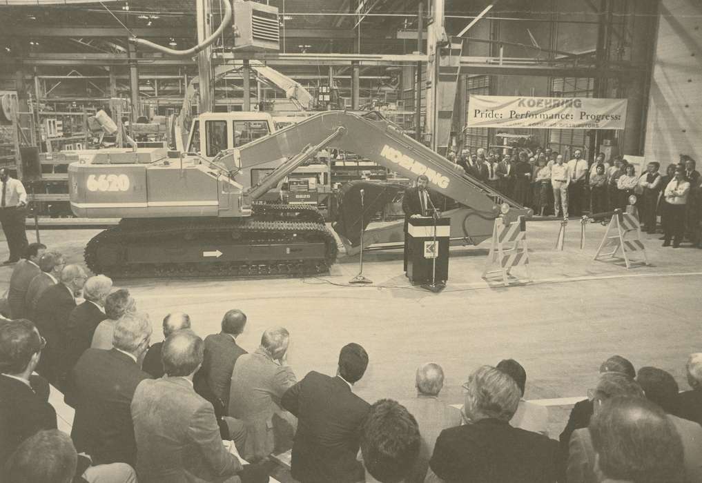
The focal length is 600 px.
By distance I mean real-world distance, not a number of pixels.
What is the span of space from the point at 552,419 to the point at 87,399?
403 cm

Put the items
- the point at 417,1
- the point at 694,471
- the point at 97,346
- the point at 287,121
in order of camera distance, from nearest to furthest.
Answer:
the point at 694,471
the point at 97,346
the point at 287,121
the point at 417,1

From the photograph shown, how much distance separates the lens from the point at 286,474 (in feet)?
14.9

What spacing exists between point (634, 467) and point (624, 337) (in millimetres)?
6229

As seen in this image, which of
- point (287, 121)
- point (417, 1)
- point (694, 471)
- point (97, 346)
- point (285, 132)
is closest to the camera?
point (694, 471)

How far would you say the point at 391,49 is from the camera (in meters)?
33.0

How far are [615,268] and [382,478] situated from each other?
992 centimetres

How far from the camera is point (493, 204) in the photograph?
12.2m

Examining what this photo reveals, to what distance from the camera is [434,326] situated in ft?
27.3

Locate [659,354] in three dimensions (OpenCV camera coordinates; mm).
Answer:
(3747, 1370, 7309)

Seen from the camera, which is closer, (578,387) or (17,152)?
(578,387)

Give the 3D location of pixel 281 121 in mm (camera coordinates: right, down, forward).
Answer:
(-1834, -3201, 15992)

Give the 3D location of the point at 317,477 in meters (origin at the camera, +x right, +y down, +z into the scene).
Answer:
(-0.21, 1.48, 3.76)

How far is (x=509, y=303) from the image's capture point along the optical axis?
945 cm

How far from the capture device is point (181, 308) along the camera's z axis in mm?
9062

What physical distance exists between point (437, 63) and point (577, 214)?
19.9 ft

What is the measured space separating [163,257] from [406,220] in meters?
4.33

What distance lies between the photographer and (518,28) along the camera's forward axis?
2645 cm

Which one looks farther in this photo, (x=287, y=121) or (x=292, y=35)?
(x=292, y=35)

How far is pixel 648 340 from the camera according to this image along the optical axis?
7.78 meters

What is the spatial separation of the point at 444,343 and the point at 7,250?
10.6 metres

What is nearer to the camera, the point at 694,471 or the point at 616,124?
the point at 694,471

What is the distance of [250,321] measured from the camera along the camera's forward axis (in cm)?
837
